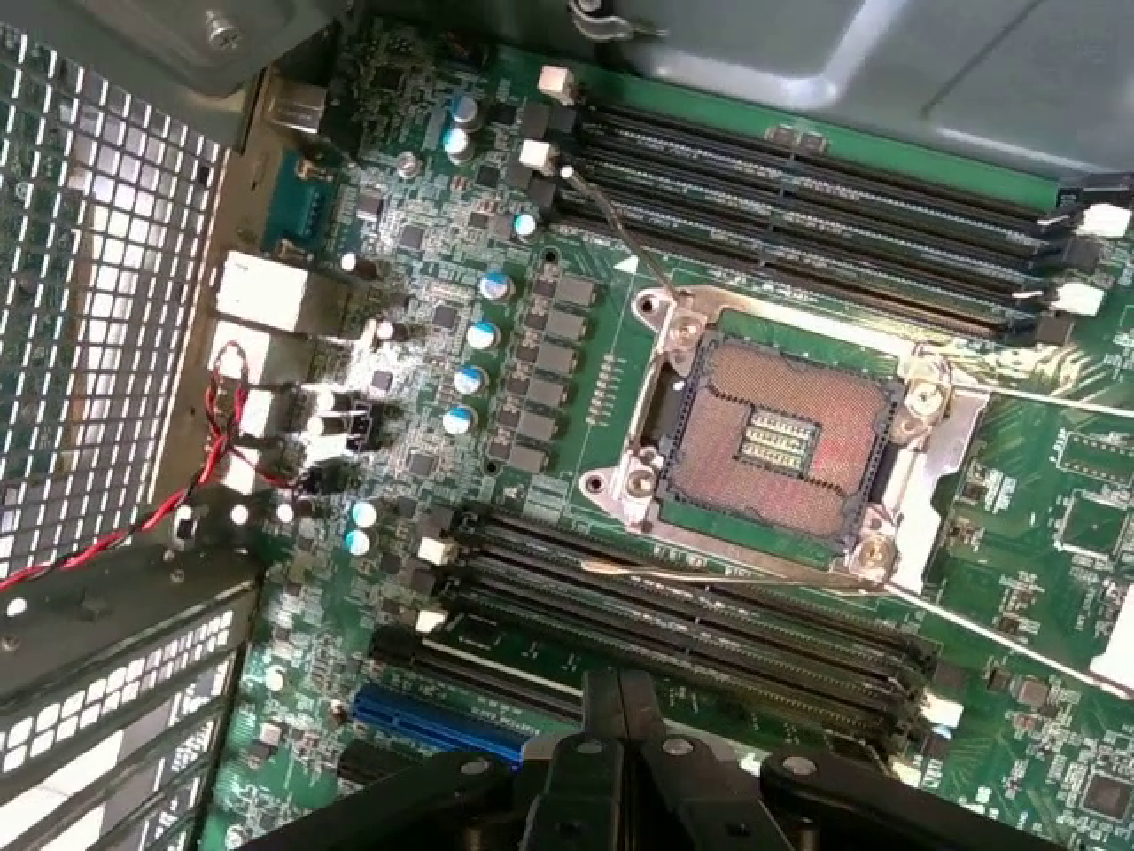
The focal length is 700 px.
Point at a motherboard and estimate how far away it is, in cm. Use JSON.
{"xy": [722, 398], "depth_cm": 20.5}
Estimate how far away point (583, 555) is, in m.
0.211
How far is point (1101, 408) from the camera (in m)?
0.192
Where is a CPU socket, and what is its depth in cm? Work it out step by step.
Location: (821, 456)
Endpoints: (637, 398), (932, 490)
Size in the image = sqrt((932 - 637)^2 + (490 - 398)^2) = 309 px
Real size ≈ 8.5 cm
Depth = focal length * real size / size in the image = 700 * 8.5 / 309 = 19.3 cm
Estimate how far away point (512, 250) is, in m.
0.212
